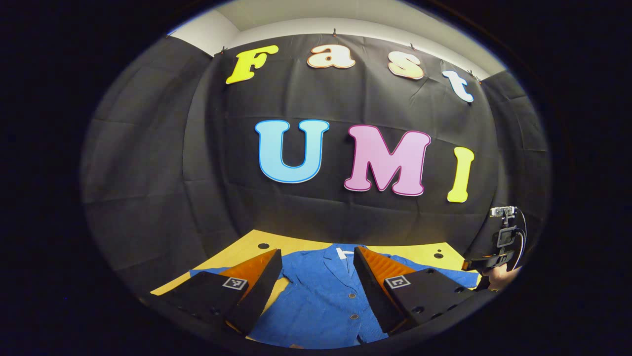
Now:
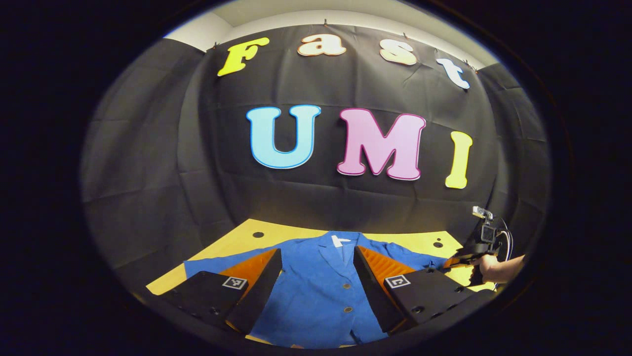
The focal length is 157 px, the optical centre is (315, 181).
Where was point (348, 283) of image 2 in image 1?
[353, 293]
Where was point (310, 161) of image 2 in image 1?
[318, 177]
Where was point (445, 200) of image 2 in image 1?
[446, 214]
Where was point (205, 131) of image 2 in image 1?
[211, 140]
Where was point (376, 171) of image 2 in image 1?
[381, 187]
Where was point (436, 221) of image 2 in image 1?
[437, 233]
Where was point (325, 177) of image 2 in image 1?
[331, 192]
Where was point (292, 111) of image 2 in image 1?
[301, 125]
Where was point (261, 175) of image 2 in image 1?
[269, 189]
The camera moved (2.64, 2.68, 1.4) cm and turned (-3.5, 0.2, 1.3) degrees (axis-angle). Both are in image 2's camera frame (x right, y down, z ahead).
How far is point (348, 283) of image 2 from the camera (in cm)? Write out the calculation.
In image 1: (353, 293)
Lens distortion: too large to triangulate
Depth ≈ 35.8 cm
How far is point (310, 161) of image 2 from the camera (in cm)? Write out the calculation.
In image 1: (318, 177)
Lens distortion: small
With the camera's turn undone = (318, 177) rotated by (3.5, -0.2, -1.3) degrees = (317, 167)
Shift in x = 317 - 310 = 7 px, too small to triangulate
Depth ≈ 59.8 cm
